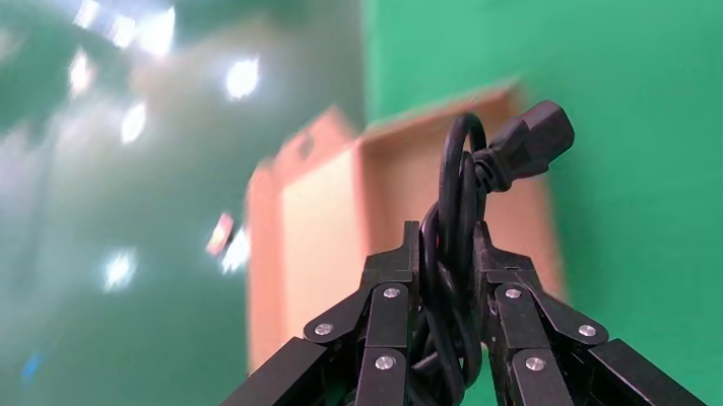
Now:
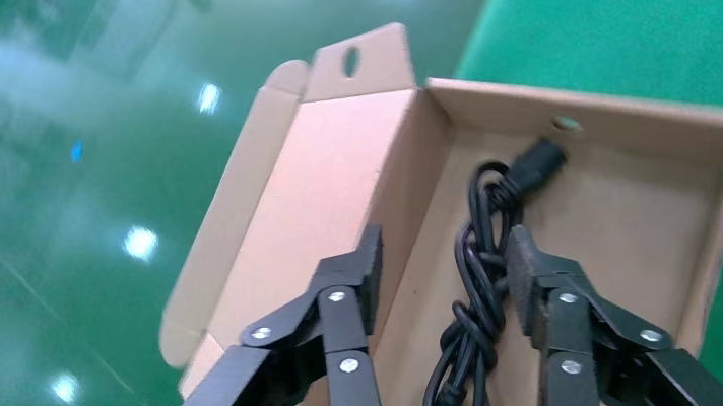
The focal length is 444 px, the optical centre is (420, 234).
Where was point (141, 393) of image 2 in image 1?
hidden
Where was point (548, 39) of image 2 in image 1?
[468, 39]
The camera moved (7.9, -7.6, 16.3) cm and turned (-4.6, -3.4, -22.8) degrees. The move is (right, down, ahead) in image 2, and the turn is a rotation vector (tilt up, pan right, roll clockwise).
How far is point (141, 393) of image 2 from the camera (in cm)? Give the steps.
In image 1: hidden, so can't triangulate
Depth by eye ≈ 39.6 cm
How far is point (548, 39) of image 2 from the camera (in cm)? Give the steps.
In image 1: (468, 39)
Lens distortion: small
Corrected for the turn = (468, 39) rotated by (4.6, 3.4, 22.8) degrees = (580, 34)
Parallax in x = 580 − 548 = 32 px
Pixels from centre = 580 − 420 = 160 px
Depth = (focal length × move right − pixels from centre × move ahead) / parallax = (444 × 7.9 − 160 × 16.3) / 32 = (3507.6 − 2608) / 32 = 899.6 / 32 = 28.1 cm
